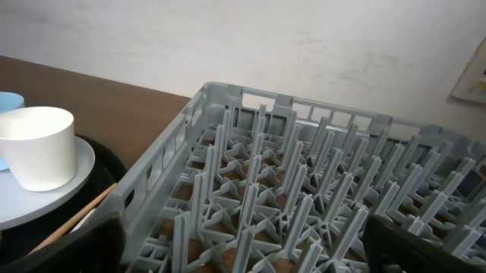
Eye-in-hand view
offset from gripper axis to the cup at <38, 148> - 211 millimeters to the left, then 46 millimeters down.
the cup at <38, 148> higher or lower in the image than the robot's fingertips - Higher.
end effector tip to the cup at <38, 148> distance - 264 millimeters.
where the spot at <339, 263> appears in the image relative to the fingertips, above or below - Below.
